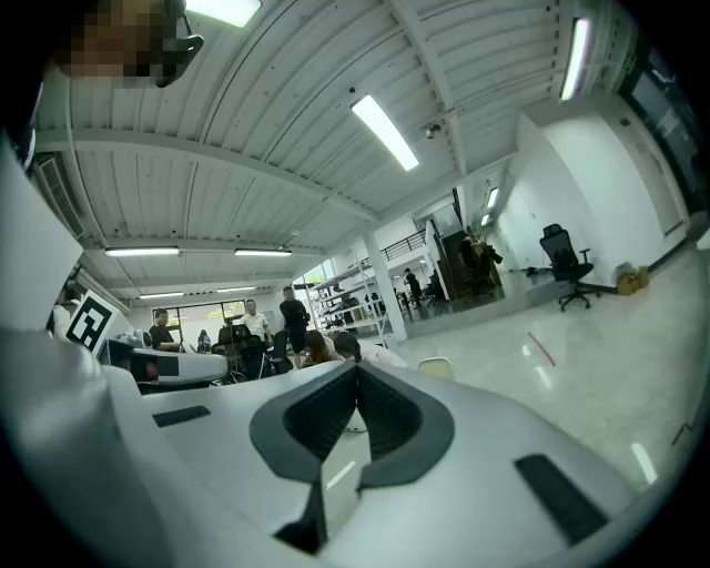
Okay, the surface at (211, 211) versus the surface at (446, 328): which one's closer to the camera? -> the surface at (211, 211)
Which of the surface at (333, 168) or the surface at (401, 188) is the shorter distance from the camera? -> the surface at (333, 168)
I'm wondering how far the surface at (413, 355) is from the surface at (211, 211). (Unit: meters) No need to be exact. -> 3.7 meters
Which is nearer in depth, the surface at (386, 221) or the surface at (413, 355)? -> the surface at (413, 355)
For this image, determine the depth of the surface at (401, 351). (Unit: meters) No need to be exact. -> 2.8 meters
Let me check the distance from the surface at (446, 328) to the surface at (401, 188). (Unit: meters) No need to be exact. -> 2.8 meters
How far do you reckon the surface at (401, 351) is from the surface at (333, 168), in meters? No need to be exact. -> 3.1 meters
